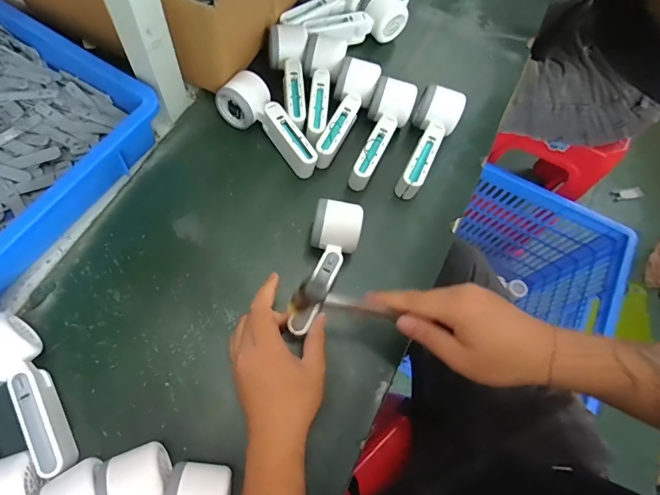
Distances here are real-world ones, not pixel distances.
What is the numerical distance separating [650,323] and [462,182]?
129.8cm

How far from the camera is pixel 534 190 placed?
39.79 inches

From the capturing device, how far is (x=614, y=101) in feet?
2.912

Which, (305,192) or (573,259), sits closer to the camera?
(305,192)

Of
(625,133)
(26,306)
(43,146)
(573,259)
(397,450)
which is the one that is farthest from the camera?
(573,259)

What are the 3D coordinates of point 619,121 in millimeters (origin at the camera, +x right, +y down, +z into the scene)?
(630, -279, 937)

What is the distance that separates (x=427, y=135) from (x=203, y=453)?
464mm

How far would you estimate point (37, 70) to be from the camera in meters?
0.475

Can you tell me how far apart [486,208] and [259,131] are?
821mm

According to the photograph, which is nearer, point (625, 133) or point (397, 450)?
point (397, 450)

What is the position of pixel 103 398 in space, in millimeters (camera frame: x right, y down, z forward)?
(-247, 164, 384)

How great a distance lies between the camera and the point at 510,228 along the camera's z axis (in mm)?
1173

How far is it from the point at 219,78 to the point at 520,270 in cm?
113.0

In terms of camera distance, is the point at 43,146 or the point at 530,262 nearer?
the point at 43,146

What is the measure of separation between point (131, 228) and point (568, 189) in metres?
1.142

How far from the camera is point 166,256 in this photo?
1.468 feet

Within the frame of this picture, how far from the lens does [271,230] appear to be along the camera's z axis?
0.488 meters

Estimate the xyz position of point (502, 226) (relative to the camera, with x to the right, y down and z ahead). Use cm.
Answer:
(48.9, -5.9, 118.0)

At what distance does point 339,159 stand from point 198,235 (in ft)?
0.727

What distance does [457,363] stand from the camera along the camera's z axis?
35.7 cm

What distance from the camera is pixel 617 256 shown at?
97.5 cm

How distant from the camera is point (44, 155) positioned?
17.57 inches

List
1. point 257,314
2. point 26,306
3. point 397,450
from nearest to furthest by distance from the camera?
point 257,314 < point 26,306 < point 397,450
